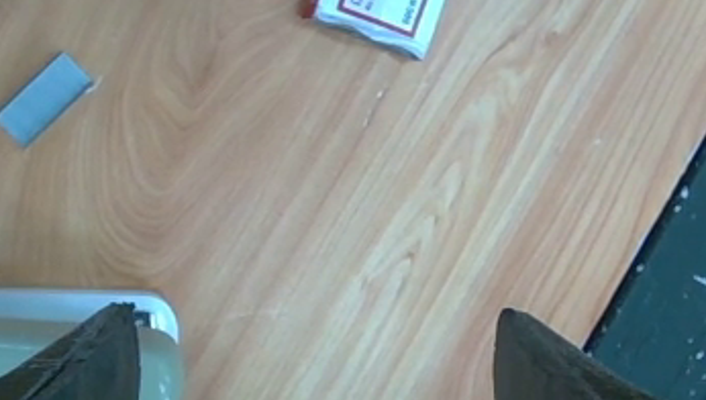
### The spot at pixel (80, 392) closer than the spot at pixel (462, 74)? Return a boolean.
True

### Give me the range from the camera to the spot at pixel (125, 11). [millimetres] Digits only.
262

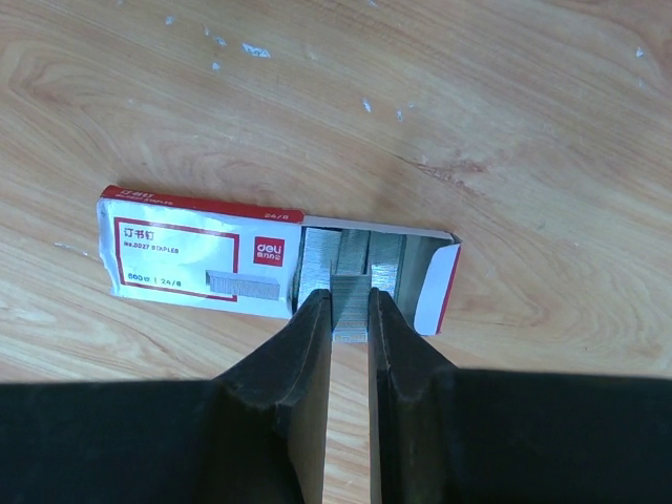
### The spot at pixel (327, 265) closer than the spot at pixel (295, 43)? Return a boolean.
False

### Give me the range from the camera to the spot at pixel (271, 328). [millimetres] Digits only.
182

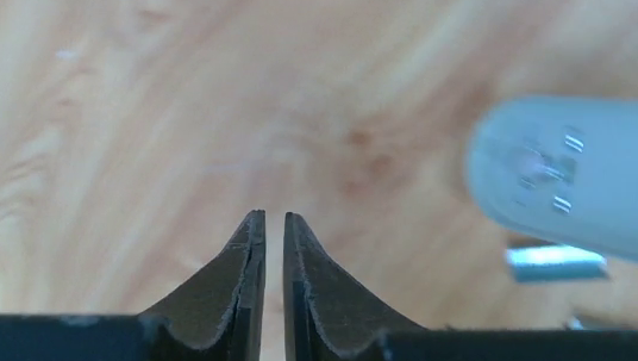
### Give me the range from the camera to the spot at pixel (519, 321). [millimetres] Digits only.
192

